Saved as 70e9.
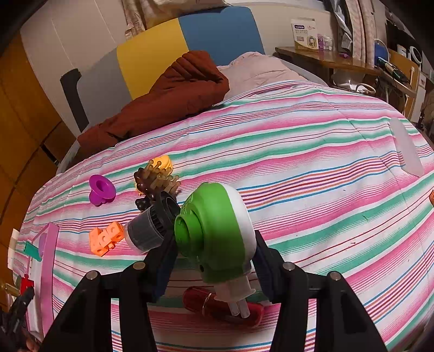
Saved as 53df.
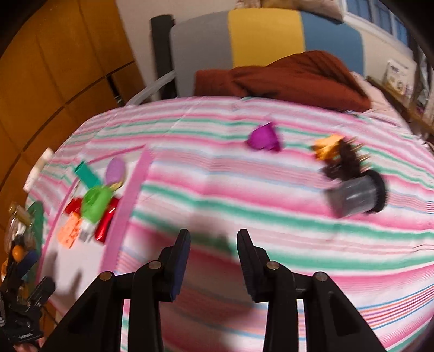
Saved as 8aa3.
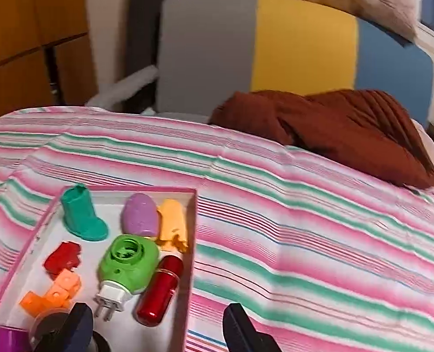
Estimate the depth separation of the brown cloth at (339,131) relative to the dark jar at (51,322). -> 372 mm
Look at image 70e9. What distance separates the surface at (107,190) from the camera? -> 250 mm
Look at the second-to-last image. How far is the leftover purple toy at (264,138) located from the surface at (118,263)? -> 260 mm
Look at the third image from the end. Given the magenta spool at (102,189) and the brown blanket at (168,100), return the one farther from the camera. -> the brown blanket
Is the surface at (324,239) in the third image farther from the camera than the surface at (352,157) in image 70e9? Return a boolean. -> true
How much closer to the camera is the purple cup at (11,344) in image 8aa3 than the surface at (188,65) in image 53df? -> 632 mm
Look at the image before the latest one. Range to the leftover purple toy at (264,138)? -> 223 mm
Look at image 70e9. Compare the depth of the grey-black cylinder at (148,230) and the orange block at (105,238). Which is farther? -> the orange block
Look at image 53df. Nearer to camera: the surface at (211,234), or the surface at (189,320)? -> the surface at (189,320)
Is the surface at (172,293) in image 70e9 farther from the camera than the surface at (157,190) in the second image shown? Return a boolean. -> false
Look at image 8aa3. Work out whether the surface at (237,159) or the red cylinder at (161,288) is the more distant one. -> the surface at (237,159)
